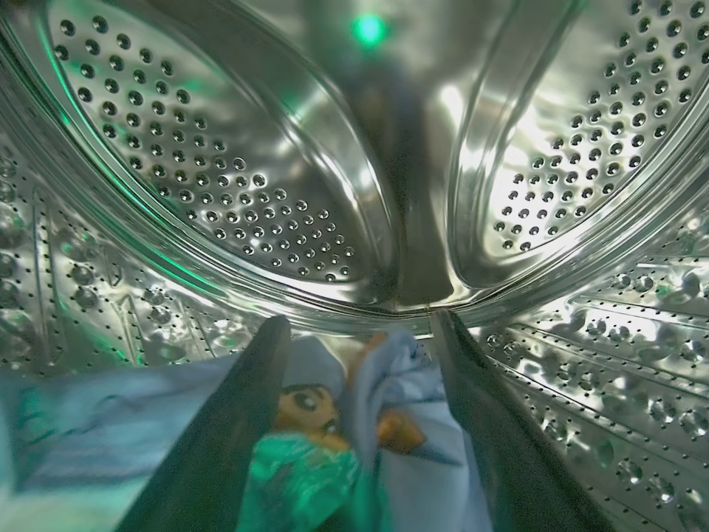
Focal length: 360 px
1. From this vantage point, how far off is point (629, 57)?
22.6 cm
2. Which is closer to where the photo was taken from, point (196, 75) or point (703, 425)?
point (703, 425)
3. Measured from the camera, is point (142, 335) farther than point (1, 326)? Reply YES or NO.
YES
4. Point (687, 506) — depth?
18.1 cm
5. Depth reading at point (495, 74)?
23.7 cm
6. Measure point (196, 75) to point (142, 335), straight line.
18.5 cm
